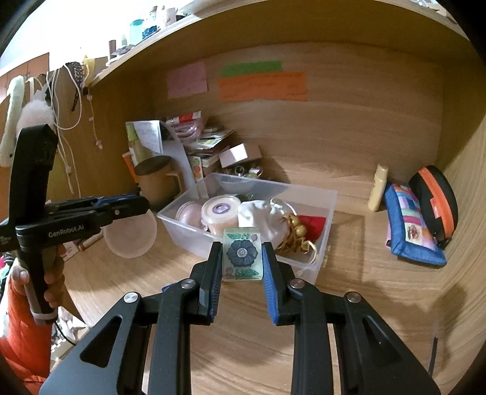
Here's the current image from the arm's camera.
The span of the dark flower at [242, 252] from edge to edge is 2.0 cm.
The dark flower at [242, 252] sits 11.6 cm from the camera.
